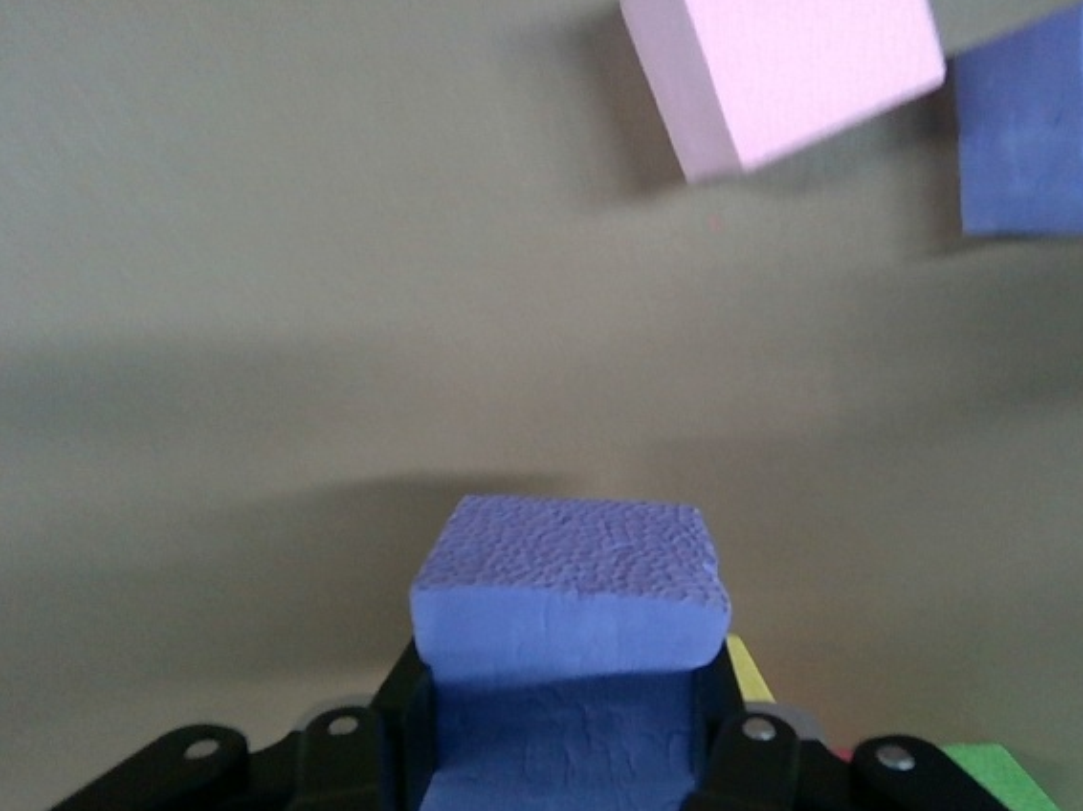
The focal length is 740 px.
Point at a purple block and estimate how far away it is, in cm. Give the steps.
Location: (536, 590)
Edge pixels: (412, 591), (724, 591)
Apparent size = 724 - 412 = 312 px
True size ≈ 5.6 cm
Depth = focal length · true size / apparent size = 740 · 5.6 / 312 = 13.3 cm
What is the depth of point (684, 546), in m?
0.157
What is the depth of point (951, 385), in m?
0.281
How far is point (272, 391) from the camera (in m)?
0.244
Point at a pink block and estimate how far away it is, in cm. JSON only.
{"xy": [773, 43], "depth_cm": 18.1}
